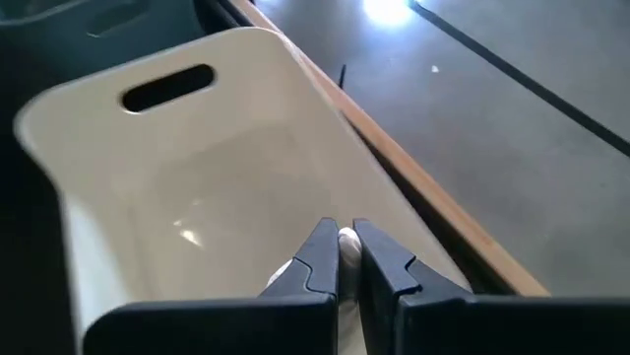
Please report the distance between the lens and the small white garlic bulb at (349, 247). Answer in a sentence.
The small white garlic bulb at (349, 247) appears at a camera distance of 87 millimetres.
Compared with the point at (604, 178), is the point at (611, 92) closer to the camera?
no
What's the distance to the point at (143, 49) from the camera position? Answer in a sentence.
The point at (143, 49) lies at roughly 254 millimetres from the camera.
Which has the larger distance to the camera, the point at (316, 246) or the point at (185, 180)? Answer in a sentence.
Ranking the point at (316, 246) and the point at (185, 180) by depth, the farther comes out as the point at (185, 180).
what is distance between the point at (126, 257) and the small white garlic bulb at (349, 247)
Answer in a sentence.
A straight line from the point at (126, 257) to the small white garlic bulb at (349, 247) would be 165 millimetres long.
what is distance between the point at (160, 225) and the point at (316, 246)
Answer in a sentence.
The direct distance between the point at (160, 225) and the point at (316, 246) works out to 164 millimetres.
